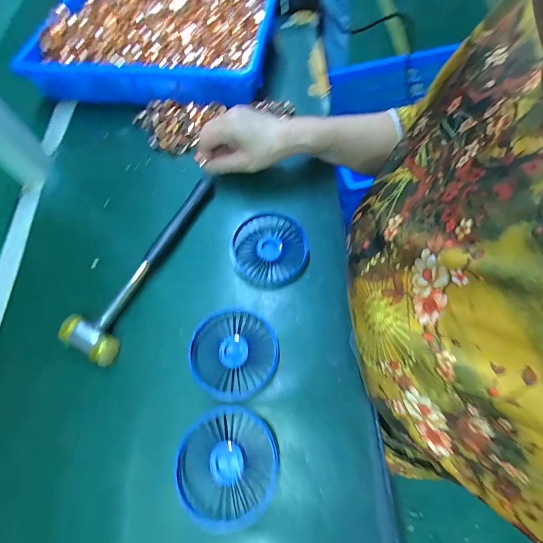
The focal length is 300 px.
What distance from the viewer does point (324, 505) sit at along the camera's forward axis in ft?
0.845

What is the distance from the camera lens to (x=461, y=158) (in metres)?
0.205

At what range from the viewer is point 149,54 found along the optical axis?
0.437m

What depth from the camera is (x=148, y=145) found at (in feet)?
1.433

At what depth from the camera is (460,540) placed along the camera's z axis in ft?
2.599

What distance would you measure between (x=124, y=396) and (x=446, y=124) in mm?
374

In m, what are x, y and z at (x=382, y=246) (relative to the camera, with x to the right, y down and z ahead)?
(0.092, -0.020, 0.250)

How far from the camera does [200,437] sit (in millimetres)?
278

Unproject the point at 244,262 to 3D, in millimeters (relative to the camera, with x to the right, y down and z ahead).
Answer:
(-31, -11, 355)

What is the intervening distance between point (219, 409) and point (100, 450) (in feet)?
0.403

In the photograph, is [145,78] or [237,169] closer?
[237,169]

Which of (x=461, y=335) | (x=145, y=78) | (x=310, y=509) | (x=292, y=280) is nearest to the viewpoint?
(x=461, y=335)

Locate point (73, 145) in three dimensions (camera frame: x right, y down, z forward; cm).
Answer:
(-28.5, -18.2, 43.4)

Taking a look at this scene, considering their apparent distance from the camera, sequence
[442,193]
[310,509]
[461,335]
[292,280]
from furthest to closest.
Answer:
1. [292,280]
2. [310,509]
3. [442,193]
4. [461,335]

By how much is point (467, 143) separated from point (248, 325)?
24.1 centimetres

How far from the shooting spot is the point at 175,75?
0.415 m

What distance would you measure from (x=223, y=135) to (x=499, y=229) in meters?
0.290

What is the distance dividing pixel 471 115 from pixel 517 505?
240 mm

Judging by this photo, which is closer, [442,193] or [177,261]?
[442,193]

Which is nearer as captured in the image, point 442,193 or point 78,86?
point 442,193

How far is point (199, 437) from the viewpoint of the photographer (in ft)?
0.911

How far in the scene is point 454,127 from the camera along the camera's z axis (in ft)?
0.711

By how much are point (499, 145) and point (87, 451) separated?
0.418m
